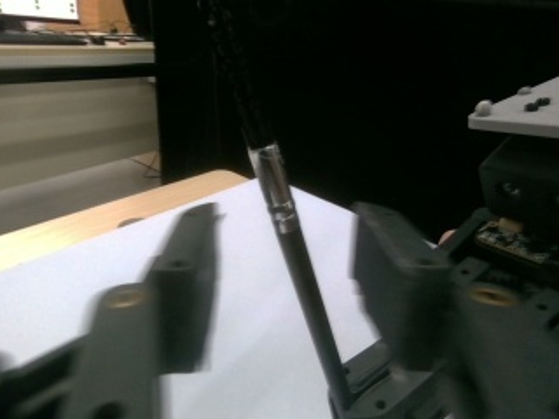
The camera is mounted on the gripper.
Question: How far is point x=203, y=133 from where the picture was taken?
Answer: 148.1 cm

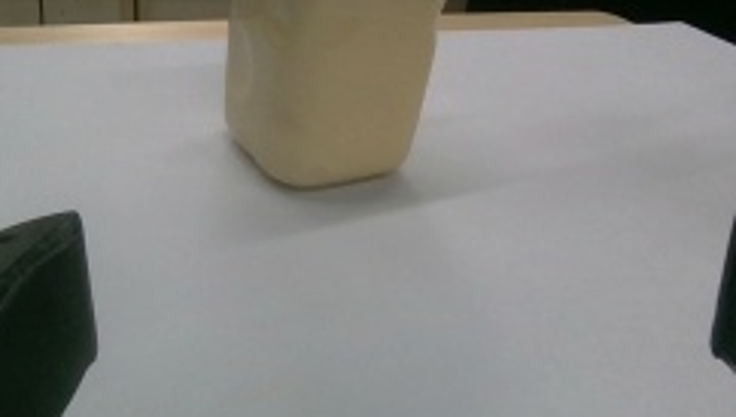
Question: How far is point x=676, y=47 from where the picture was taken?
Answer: 63.9 cm

